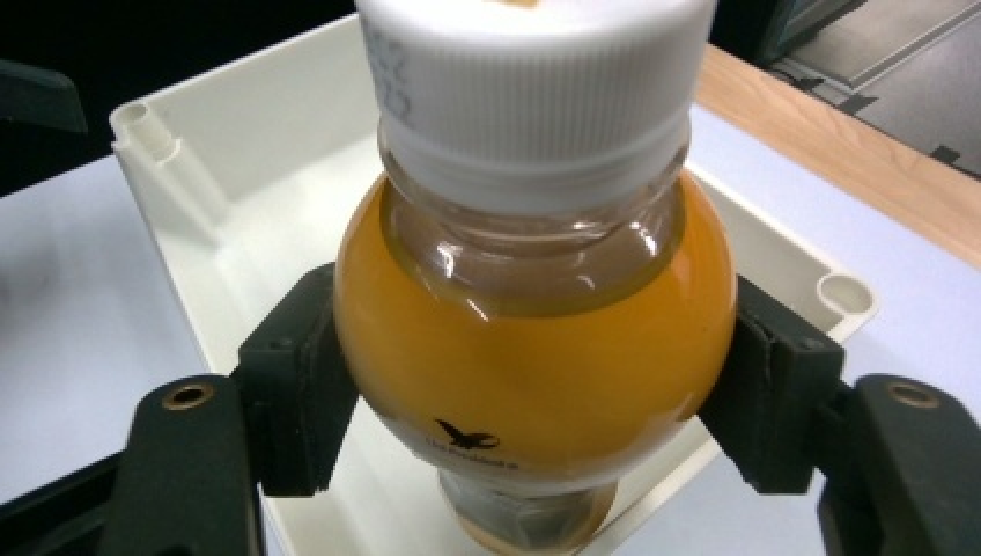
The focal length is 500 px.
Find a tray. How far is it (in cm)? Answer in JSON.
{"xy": [246, 154], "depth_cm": 30.3}
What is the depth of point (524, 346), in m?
0.062
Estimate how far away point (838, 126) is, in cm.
36.6
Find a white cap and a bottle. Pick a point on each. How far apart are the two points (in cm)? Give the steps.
White cap: pixel (533, 91), depth ≈ 4.4 cm
Bottle: pixel (535, 274), depth ≈ 6.1 cm
Offset across the image ≈ 1.6 cm
Depth offset = 6.1 - 4.4 = 1.7 cm
Distance = √(offset across the image² + depth offset²) = √(1.6² + 1.7²) = 2.3 cm
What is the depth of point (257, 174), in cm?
31.5
